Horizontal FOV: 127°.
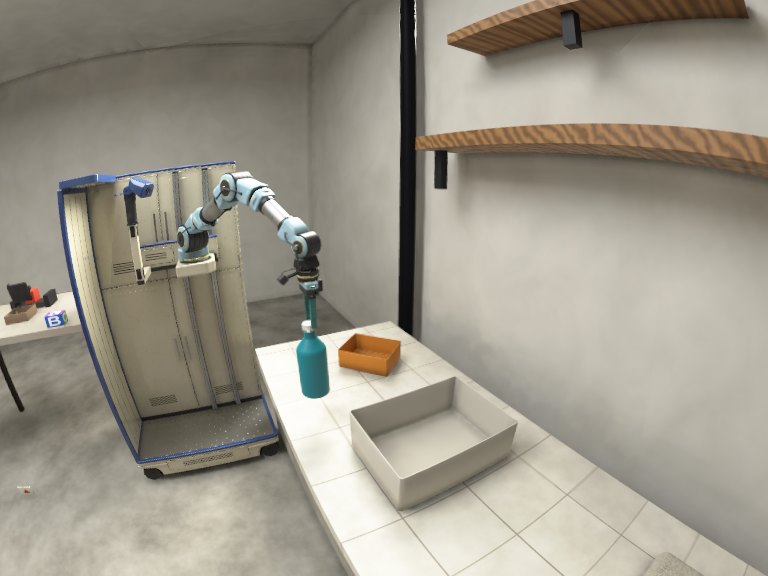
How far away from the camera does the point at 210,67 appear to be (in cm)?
282.0

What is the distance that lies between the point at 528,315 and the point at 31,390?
3.633m

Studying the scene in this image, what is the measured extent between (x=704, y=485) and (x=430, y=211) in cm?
183.6

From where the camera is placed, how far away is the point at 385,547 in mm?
698

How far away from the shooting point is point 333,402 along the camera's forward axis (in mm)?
1297

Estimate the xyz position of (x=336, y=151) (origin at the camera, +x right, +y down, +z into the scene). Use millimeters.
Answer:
(-434, -1248, 2992)

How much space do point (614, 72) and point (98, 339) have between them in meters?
2.243

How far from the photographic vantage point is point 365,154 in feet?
8.182

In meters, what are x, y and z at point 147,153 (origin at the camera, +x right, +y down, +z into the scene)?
(-2.418, -1.375, 2.796)

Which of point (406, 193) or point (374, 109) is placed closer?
point (406, 193)

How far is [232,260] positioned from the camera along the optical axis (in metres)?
1.571

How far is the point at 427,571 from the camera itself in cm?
62.6

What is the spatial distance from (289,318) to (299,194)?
1.403 metres

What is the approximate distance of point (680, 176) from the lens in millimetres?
726

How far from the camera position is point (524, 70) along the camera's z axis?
1.141m

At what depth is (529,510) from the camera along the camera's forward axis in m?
0.773

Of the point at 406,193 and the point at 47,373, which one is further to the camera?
the point at 47,373

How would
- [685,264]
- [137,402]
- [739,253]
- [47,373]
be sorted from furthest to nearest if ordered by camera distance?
[47,373]
[137,402]
[685,264]
[739,253]

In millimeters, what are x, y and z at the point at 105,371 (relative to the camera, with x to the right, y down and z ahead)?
(-1225, 367, 1154)

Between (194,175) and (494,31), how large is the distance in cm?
140.5

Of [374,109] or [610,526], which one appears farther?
[374,109]

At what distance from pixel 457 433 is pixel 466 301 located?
0.786 meters

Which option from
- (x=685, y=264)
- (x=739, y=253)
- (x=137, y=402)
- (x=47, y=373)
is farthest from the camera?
(x=47, y=373)
